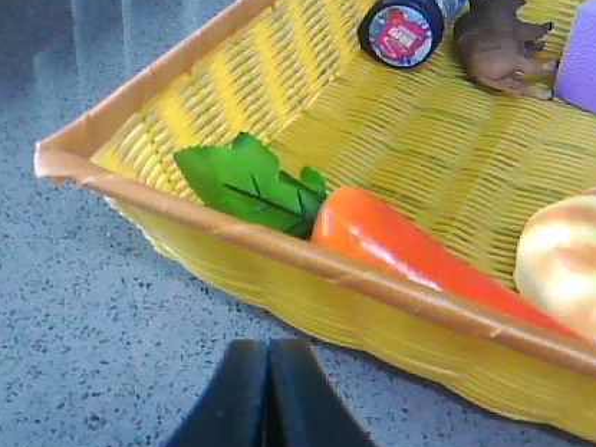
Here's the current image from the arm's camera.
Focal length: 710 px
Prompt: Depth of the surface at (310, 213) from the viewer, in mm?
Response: Somewhere near 305 mm.

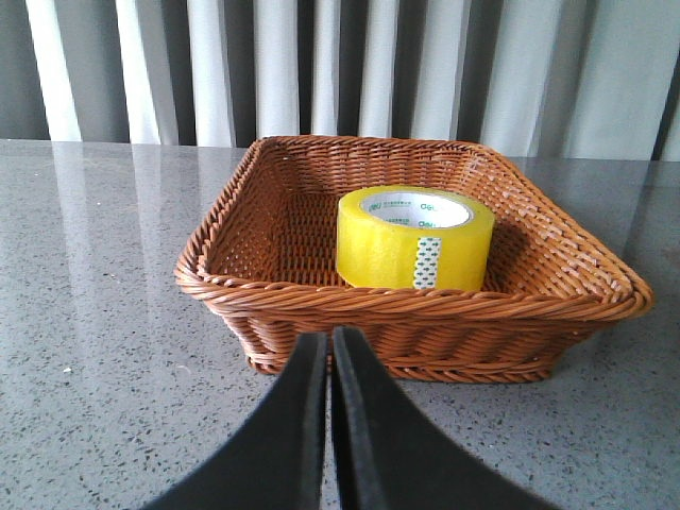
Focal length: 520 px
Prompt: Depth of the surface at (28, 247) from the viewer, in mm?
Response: Somewhere near 438 mm.

